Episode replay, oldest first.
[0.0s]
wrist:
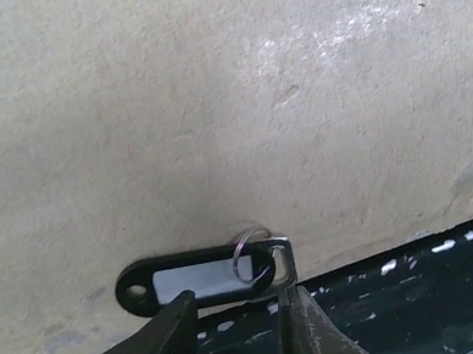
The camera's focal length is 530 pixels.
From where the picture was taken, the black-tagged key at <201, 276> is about 16.1 centimeters away.
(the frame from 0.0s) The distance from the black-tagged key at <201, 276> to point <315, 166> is 4.8 centimeters.
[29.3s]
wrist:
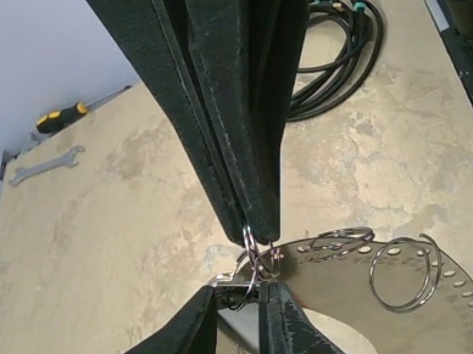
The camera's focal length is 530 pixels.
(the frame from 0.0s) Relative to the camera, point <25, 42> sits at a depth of 12.3 centimeters.
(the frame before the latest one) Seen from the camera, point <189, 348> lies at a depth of 11.7 centimeters.
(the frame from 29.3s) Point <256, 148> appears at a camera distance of 13.5 centimeters.
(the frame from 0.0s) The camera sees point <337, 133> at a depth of 14.8 centimeters.
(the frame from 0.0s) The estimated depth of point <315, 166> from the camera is 15.2 centimeters.
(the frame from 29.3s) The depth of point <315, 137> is 53.1 centimeters.
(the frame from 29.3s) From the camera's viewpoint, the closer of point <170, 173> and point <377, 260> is point <377, 260>.
